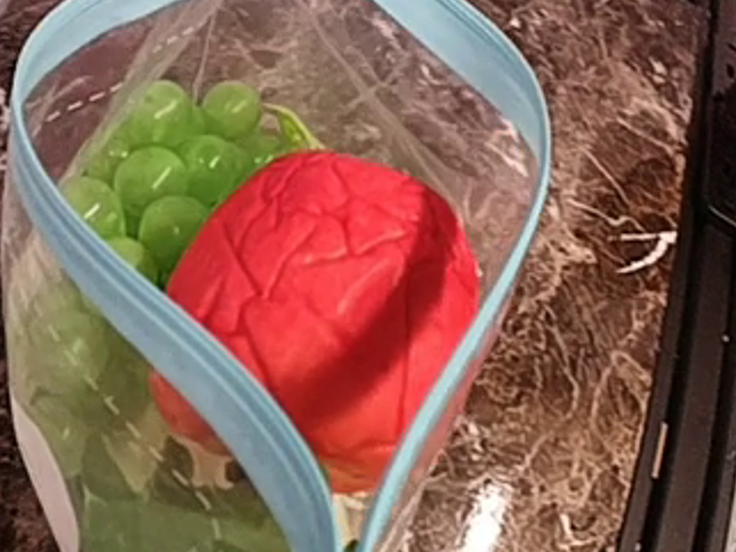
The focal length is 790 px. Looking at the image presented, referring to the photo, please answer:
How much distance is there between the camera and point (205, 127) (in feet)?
0.613

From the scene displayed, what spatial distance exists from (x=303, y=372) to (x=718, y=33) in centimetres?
55.3

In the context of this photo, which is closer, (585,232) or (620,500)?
(620,500)

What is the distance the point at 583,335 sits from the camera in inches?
14.27

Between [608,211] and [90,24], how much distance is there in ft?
1.092

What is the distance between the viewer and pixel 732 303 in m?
0.410

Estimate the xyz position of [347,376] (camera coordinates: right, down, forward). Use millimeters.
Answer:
(-3, 16, 127)

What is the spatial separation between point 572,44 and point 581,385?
0.803ft

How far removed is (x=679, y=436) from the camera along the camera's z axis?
1.146 ft

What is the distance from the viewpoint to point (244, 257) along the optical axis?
5.36 inches

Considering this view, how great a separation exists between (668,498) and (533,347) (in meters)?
0.094

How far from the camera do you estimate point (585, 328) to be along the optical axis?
36.5cm

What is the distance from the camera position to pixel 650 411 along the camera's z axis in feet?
1.155

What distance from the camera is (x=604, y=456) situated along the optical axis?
332 millimetres

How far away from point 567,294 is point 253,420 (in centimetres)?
30.0

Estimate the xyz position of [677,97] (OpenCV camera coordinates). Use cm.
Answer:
(20.7, -12.2, 49.3)

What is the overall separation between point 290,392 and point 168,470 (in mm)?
29

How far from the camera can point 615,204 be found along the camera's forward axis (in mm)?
416

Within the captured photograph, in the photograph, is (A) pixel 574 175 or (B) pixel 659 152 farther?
(B) pixel 659 152

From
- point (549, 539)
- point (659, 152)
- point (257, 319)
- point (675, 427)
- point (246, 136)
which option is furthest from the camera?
point (659, 152)

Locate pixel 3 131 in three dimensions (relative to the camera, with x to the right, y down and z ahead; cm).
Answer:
(-16.5, -6.9, 33.0)

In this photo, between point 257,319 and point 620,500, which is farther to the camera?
point 620,500

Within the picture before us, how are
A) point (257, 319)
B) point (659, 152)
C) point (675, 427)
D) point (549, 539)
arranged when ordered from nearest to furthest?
point (257, 319) → point (549, 539) → point (675, 427) → point (659, 152)
